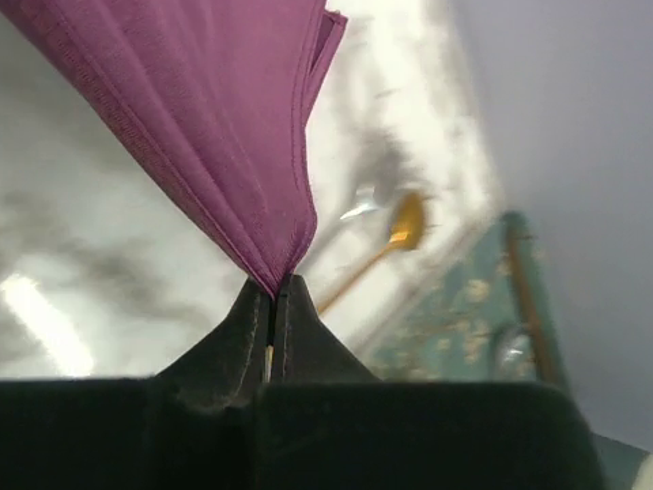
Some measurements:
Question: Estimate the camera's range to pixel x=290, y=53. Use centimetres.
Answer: ~26.4 centimetres

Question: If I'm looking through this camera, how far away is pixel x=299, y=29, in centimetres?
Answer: ~26.9 centimetres

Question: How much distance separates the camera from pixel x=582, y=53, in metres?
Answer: ~0.366 metres

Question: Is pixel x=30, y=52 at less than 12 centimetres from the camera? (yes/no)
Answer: No

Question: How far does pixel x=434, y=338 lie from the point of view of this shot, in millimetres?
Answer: ~432 millimetres

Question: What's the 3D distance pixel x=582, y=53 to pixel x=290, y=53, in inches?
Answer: ~8.7 inches

